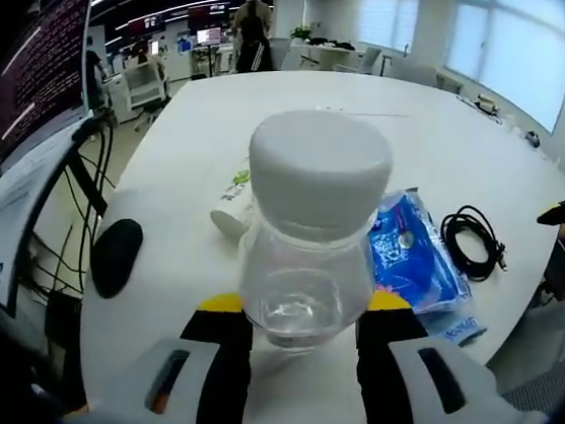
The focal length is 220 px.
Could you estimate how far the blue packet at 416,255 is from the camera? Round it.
18 cm

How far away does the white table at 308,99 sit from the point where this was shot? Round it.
55 cm

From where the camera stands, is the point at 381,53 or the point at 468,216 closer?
The point at 468,216

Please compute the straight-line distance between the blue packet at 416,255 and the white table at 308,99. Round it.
52 cm

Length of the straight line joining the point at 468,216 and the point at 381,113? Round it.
40 cm

